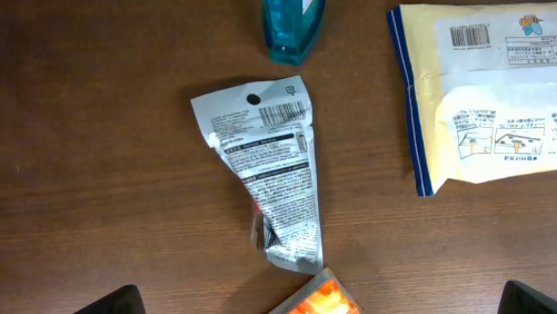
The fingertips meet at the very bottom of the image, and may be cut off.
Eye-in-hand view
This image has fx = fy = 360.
- lateral correction for the packet at (541, 80): right
- the packet at (541, 80) forward offset from the gripper tips along the approach axis (cm): 17
- up-down alignment to the packet at (541, 80), tool frame (cm; positive means down): -2
